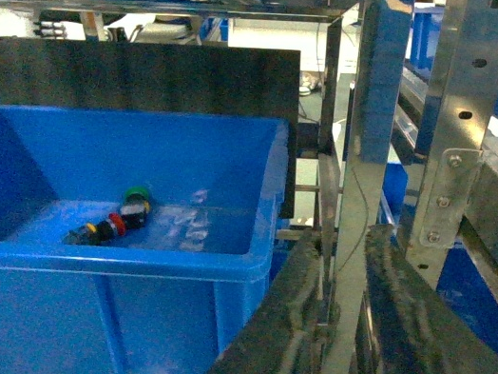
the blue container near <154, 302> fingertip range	26 centimeters
